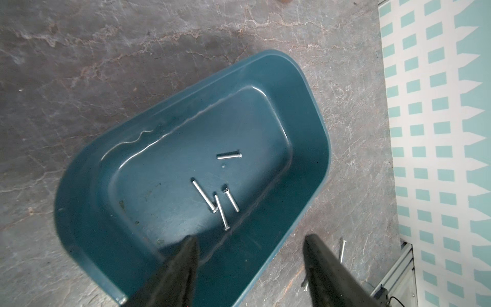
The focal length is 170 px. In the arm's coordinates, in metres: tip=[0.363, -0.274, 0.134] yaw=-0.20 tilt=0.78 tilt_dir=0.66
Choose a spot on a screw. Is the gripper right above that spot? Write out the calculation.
Screw: at (227, 190)
Where the gripper would land: (192, 206)
Gap right in the image ≈ 0.041 m
Gap up in the image ≈ 0.014 m
Image right, in the arm's axes = (cos(yaw), sin(yaw)) = (cos(-0.20), sin(-0.20)) = (0.980, -0.199)
Image up, in the arm's axes = (-sin(yaw), cos(yaw)) = (0.199, 0.980)
Move = gap right · image right + gap up · image up = 0.041 · (0.980, -0.199) + 0.014 · (0.199, 0.980) = (0.043, 0.006) m
Goal = tip + move = (0.363, -0.274) + (0.043, 0.006) = (0.406, -0.268) m
Distance to move = √(0.043² + 0.006²) = 0.043 m
Lined up (within 0.02 m)? 0.043 ≥ 0.02, so no
